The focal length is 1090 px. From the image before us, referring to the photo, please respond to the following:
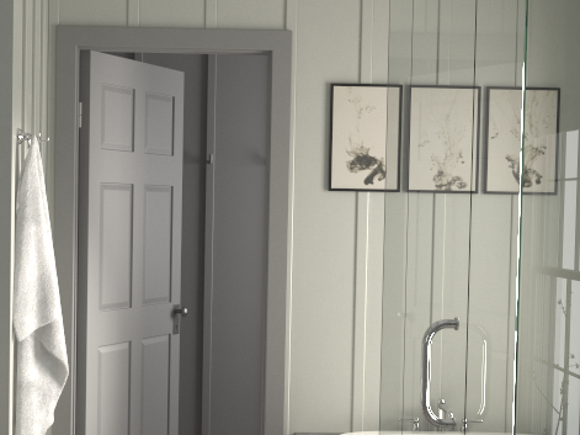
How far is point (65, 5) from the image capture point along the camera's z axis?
461 cm

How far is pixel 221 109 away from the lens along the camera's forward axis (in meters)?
5.99

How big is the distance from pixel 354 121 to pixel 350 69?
0.22m

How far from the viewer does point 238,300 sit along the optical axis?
6011 mm

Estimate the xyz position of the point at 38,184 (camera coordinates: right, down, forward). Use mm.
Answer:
(-872, -116, 3728)

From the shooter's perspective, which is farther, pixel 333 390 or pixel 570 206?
pixel 333 390

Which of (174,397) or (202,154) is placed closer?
(174,397)

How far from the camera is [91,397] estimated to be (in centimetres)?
471

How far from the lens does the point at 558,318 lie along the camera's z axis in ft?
6.14

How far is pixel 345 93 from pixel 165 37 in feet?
2.64

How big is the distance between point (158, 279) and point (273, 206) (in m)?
0.85

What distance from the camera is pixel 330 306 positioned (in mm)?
4739

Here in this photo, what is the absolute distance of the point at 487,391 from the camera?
2.03m

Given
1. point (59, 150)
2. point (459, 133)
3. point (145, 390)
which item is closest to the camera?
point (459, 133)

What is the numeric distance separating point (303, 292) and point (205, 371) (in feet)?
4.78

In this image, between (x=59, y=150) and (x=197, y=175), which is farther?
(x=197, y=175)

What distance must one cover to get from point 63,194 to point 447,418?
2679 mm

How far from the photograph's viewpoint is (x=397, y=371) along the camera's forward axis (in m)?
2.84

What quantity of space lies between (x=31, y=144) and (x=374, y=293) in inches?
67.9

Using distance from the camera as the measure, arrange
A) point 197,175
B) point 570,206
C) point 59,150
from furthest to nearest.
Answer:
point 197,175 > point 59,150 > point 570,206

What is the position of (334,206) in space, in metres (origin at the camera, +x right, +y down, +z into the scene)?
(0.19, -0.05, 4.74)

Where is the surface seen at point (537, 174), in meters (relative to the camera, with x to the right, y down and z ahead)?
(0.41, -0.07, 1.86)

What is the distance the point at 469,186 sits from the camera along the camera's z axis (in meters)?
2.18
